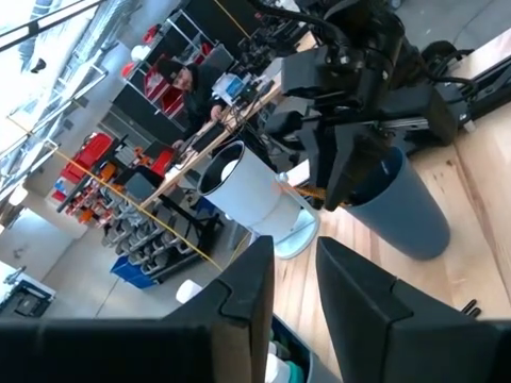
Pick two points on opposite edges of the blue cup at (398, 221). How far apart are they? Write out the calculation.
Physical span ≈ 7.0 cm
Edge pixels: (383, 239), (426, 189)
Apparent span = √((426 − 383)² + (239 − 189)²) = 66 px
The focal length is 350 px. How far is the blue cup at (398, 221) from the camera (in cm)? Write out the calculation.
Distance = focal length × physical span ÷ apparent span = 350 × 7.0 ÷ 66 = 37.1 cm
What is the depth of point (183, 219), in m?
3.14
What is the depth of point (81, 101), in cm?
525.3
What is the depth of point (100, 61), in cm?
516.5
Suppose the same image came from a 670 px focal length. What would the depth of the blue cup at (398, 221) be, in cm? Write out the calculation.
Distance = focal length × physical span ÷ apparent span = 670 × 7.0 ÷ 66 = 71.1 cm
